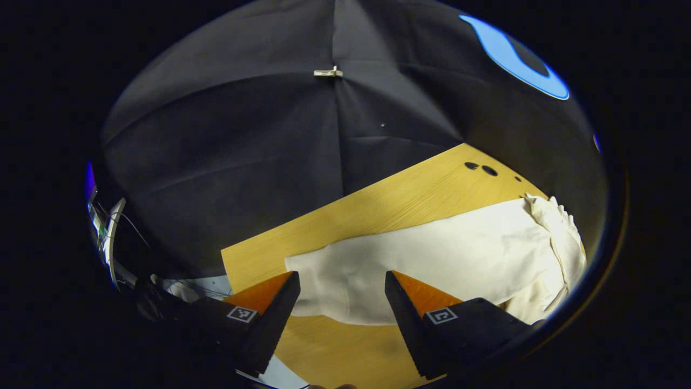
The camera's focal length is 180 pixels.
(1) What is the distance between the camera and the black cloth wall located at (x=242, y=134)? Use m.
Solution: 0.448 metres
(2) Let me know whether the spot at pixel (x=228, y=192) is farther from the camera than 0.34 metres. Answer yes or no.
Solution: Yes
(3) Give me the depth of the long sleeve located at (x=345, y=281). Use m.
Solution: 0.177 metres
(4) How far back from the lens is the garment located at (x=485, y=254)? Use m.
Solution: 0.188 metres
